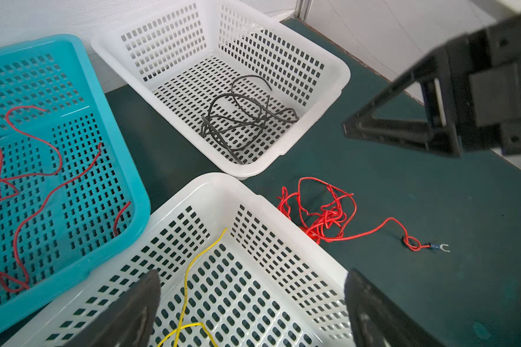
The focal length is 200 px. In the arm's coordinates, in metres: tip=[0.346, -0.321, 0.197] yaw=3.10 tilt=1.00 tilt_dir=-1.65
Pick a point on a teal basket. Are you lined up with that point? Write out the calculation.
Teal basket: pixel (40, 72)
Spot straight below the gripper: (242, 290)
Error right in the picture ≈ -0.328 m
Error up in the picture ≈ 0.284 m
Picture right, in the arm's axes = (cos(yaw), sin(yaw)) = (cos(3.10), sin(3.10)) = (-0.999, 0.042)
Picture up, in the arm's axes = (-sin(yaw), cos(yaw)) = (-0.042, -0.999)
Move = error right × picture right + error up × picture up = -0.328 × (-0.999, 0.042) + 0.284 × (-0.042, -0.999) = (0.316, -0.297) m
Target = tip + move = (0.346, -0.321) + (0.316, -0.297) = (0.662, -0.618) m
Distance to move = √(0.316² + (-0.297)²) = 0.434 m
Lined up (within 0.02 m)? 0.434 ≥ 0.02, so no
